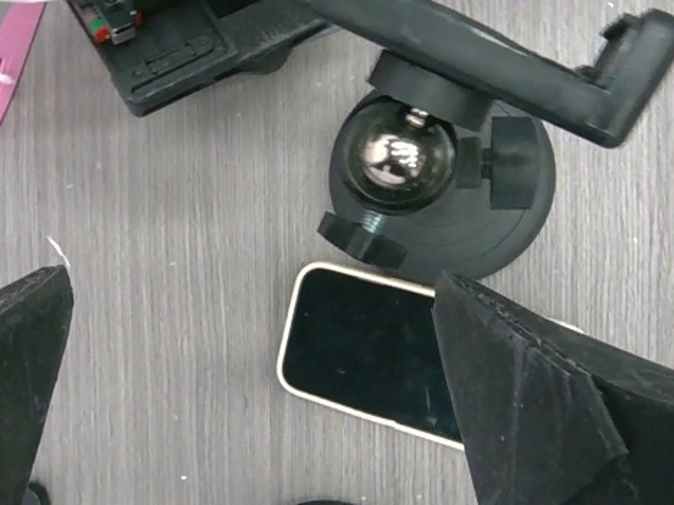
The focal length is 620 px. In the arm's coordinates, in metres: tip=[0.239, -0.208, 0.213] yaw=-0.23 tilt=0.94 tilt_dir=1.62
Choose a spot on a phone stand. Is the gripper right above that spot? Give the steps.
Phone stand: at (441, 171)
Where the gripper would land: (379, 245)
Error right in the image ≈ 0.044 m
Error up in the image ≈ 0.026 m
Image right, in the arm's axes = (cos(yaw), sin(yaw)) = (cos(-0.23), sin(-0.23)) = (0.974, -0.228)
Image up, in the arm's axes = (-sin(yaw), cos(yaw)) = (0.228, 0.974)
Move = error right × image right + error up × image up = 0.044 × (0.974, -0.228) + 0.026 × (0.228, 0.974) = (0.049, 0.015) m
Target = tip + move = (0.239, -0.208) + (0.049, 0.015) = (0.288, -0.193) m
Distance to move = √(0.049² + 0.015²) = 0.051 m
Lined up (within 0.02 m)? 0.051 ≥ 0.02, so no
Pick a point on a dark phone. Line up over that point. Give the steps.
Dark phone: at (360, 363)
Where the gripper would land: (379, 245)
Error right in the image ≈ -0.009 m
Error up in the image ≈ -0.063 m
Image right, in the arm's axes = (cos(yaw), sin(yaw)) = (cos(-0.23), sin(-0.23)) = (0.974, -0.228)
Image up, in the arm's axes = (-sin(yaw), cos(yaw)) = (0.228, 0.974)
Move = error right × image right + error up × image up = -0.009 × (0.974, -0.228) + (-0.063) × (0.228, 0.974) = (-0.023, -0.059) m
Target = tip + move = (0.239, -0.208) + (-0.023, -0.059) = (0.216, -0.267) m
Distance to move = √((-0.023)² + (-0.059)²) = 0.063 m
Lined up before moving (within 0.02 m)? 0.063 ≥ 0.02, so no
